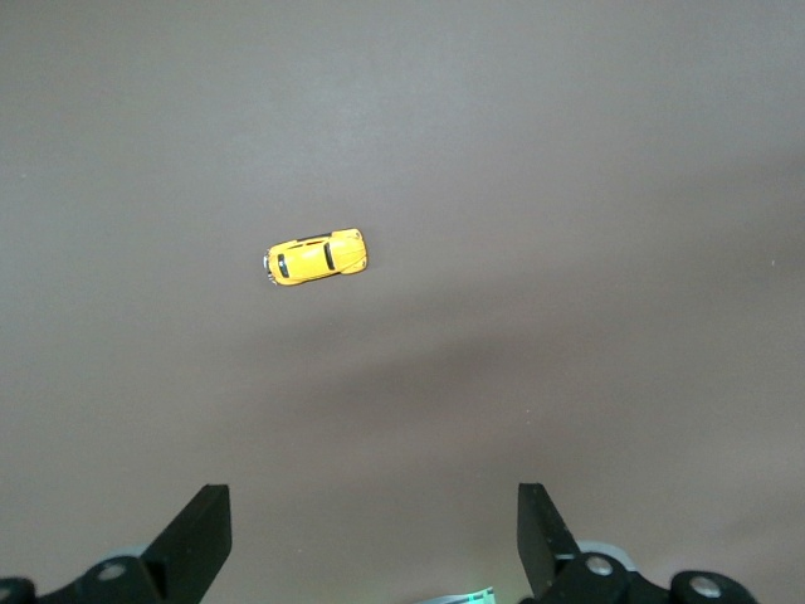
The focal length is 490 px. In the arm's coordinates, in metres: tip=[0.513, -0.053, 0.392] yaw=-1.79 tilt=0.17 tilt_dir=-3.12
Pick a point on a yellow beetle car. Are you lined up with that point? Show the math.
Yellow beetle car: at (317, 257)
Where the gripper would land: (382, 274)
Gap right in the picture ≈ -0.067 m
Gap up in the picture ≈ 0.026 m
Picture right, in the arm's axes = (cos(yaw), sin(yaw)) = (cos(-1.79), sin(-1.79)) = (-0.217, -0.976)
Picture up, in the arm's axes = (-sin(yaw), cos(yaw)) = (0.976, -0.217)
Move = gap right × picture right + gap up × picture up = -0.067 × (-0.217, -0.976) + 0.026 × (0.976, -0.217) = (0.040, 0.060) m
New position = tip + move = (0.513, -0.053) + (0.040, 0.060) = (0.553, 0.007) m
Length of the move = √(0.040² + 0.060²) = 0.072 m
Lined up (within 0.02 m)? 0.072 ≥ 0.02, so no
